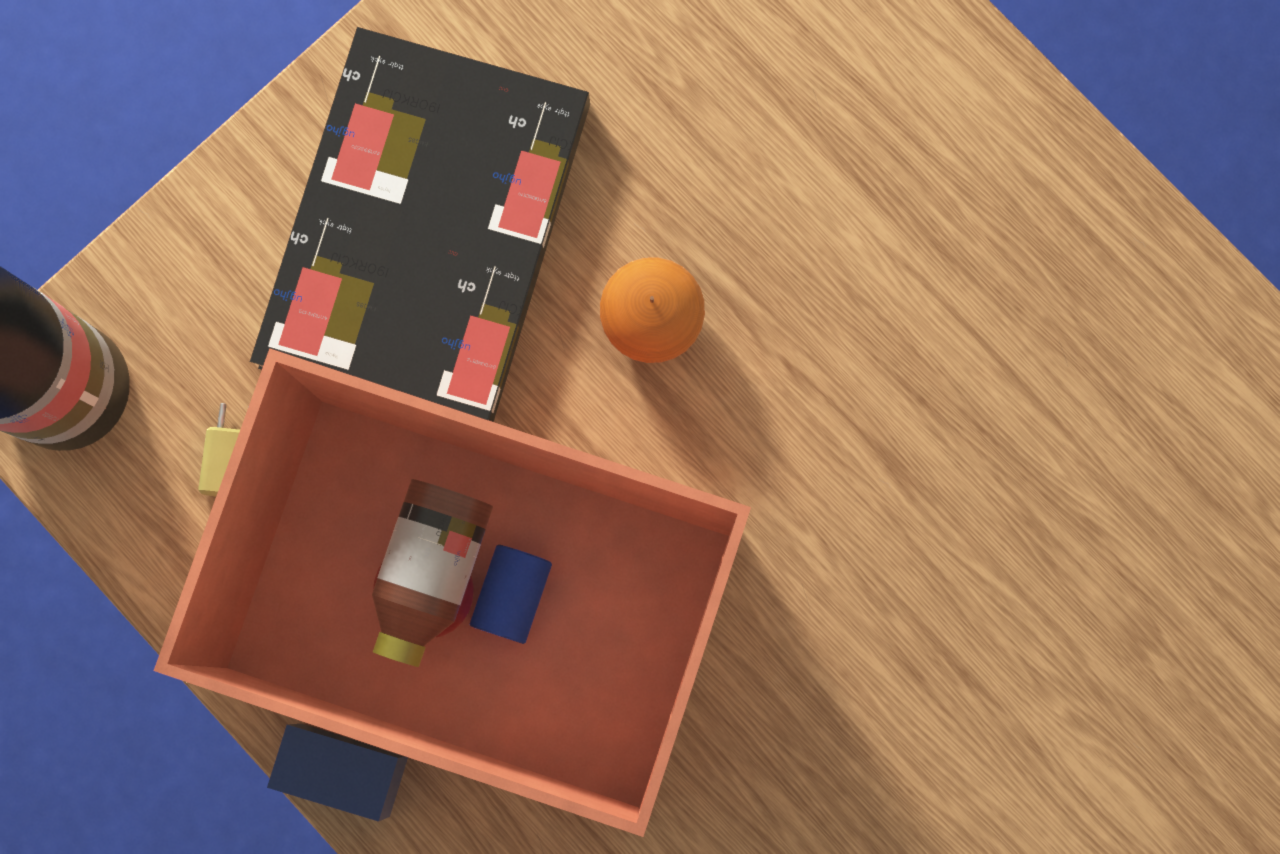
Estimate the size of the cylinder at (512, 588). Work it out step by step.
Actual span ≈ 5.6 cm
Edges: (497, 634), (525, 552)
Span in pixels = √((525 - 497)² + (634 - 552)²) = 87 px
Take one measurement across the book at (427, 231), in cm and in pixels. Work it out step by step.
Actual span ≈ 16.5 cm
Edges: (304, 194), (540, 265)
Span in pixels = √((540 - 304)² + (265 - 194)²) = 246 px
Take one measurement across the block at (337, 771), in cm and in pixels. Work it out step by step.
Actual span ≈ 7.9 cm
Edges: (278, 753), (397, 790)
Span in pixels = √((397 - 278)² + (790 - 753)²) = 125 px
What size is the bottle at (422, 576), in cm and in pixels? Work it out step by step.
Actual span ≈ 10.8 cm
Edges: (395, 659), (452, 491)
Span in pixels = √((452 - 395)² + (659 - 491)²) = 177 px
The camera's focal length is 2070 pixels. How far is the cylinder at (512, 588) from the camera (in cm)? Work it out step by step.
Depth = focal length · actual span / span in pixels = 2070 · 5.6 / 87 = 133.2 cm
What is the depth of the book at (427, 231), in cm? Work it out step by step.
Depth = focal length · actual span / span in pixels = 2070 · 16.5 / 246 = 138.8 cm
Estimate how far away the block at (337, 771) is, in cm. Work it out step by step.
Depth = focal length · actual span / span in pixels = 2070 · 7.9 / 125 = 130.8 cm
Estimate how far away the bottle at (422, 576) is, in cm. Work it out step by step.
Depth = focal length · actual span / span in pixels = 2070 · 10.8 / 177 = 126.3 cm
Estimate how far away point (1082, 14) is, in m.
2.25
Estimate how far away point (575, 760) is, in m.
1.36
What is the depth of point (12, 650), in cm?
217.4
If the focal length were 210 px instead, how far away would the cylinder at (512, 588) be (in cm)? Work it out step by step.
Depth = focal length · actual span / span in pixels = 210 · 5.6 / 87 = 13.5 cm
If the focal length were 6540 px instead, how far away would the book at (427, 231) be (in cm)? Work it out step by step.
Depth = focal length · actual span / span in pixels = 6540 · 16.5 / 246 = 438.7 cm
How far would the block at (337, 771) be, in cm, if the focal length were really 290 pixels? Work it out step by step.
Depth = focal length · actual span / span in pixels = 290 · 7.9 / 125 = 18.3 cm
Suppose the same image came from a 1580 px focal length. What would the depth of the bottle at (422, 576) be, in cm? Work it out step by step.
Depth = focal length · actual span / span in pixels = 1580 · 10.8 / 177 = 96.4 cm
